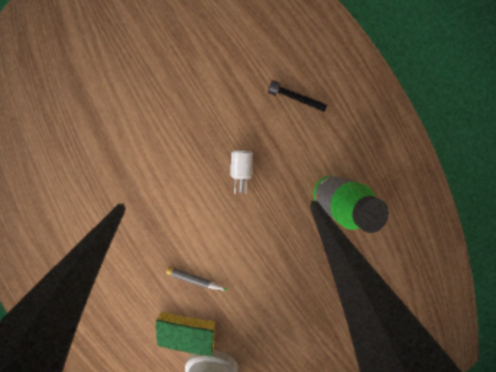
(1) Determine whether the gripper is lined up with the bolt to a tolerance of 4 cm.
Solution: No
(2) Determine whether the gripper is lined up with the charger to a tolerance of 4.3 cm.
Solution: No
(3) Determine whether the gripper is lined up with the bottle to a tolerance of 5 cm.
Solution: No
